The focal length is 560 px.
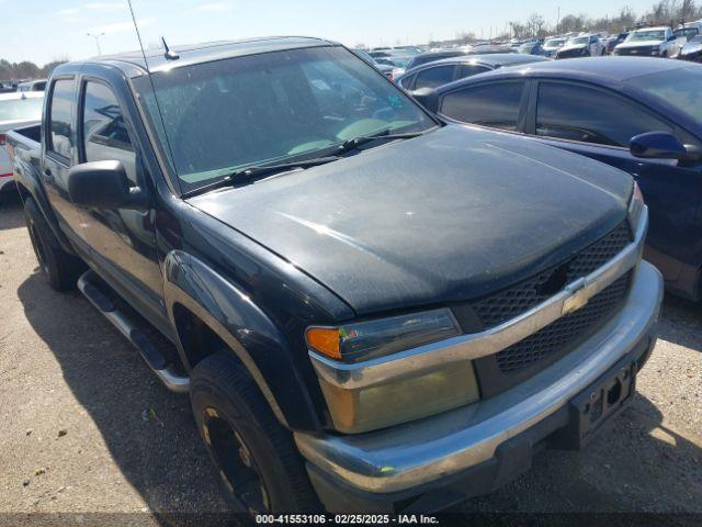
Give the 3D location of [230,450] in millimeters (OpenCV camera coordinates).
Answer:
(-516, 803, 2416)

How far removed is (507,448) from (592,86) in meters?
3.18

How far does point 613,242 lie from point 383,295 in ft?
3.52

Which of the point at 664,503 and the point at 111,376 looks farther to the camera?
the point at 111,376

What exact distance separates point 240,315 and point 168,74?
1512mm

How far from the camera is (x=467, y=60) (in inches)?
341

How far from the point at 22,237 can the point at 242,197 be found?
5989 millimetres

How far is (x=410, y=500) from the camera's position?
1.71m

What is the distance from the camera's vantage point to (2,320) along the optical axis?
4742 millimetres

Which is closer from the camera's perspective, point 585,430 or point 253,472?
point 585,430

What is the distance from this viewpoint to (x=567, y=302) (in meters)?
1.93

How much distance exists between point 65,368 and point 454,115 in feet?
12.4

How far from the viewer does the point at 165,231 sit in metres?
2.45

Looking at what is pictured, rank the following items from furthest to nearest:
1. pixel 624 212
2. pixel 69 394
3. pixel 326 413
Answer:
pixel 69 394 > pixel 624 212 > pixel 326 413

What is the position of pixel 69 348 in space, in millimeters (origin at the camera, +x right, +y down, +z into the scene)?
(-2060, 622, 4121)

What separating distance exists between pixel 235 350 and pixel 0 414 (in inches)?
91.5

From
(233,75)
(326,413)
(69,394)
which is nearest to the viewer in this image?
(326,413)

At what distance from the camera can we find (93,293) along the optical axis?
397 cm

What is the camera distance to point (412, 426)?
1750mm

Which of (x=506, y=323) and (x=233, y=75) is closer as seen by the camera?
(x=506, y=323)

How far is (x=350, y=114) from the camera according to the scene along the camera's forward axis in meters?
3.10

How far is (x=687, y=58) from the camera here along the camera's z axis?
1709cm

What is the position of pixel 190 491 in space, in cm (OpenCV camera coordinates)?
(-76, 108, 267)
